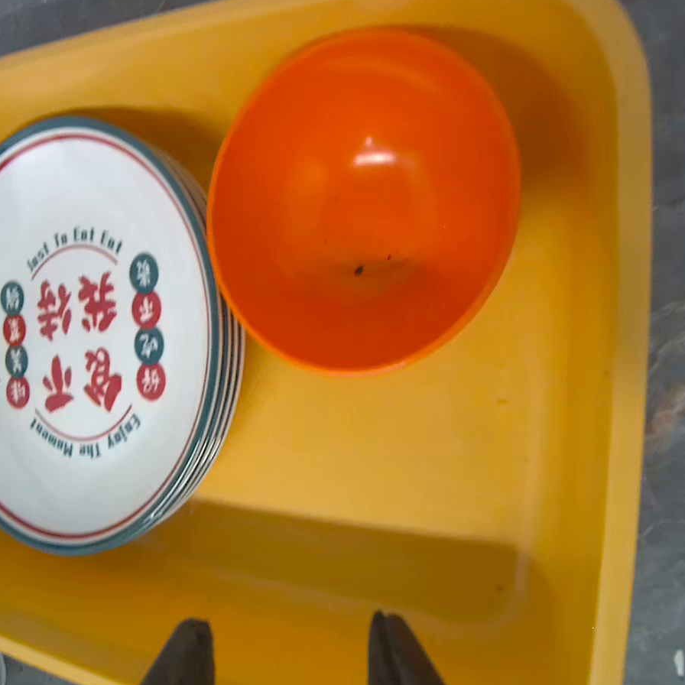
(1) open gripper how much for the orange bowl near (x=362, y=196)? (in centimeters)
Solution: 11.0 centimeters
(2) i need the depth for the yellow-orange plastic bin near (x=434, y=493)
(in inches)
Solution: 8.8 inches
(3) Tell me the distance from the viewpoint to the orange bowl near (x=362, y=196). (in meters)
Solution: 0.219 meters
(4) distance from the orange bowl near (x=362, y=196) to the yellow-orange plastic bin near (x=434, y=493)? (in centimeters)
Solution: 12.4 centimeters
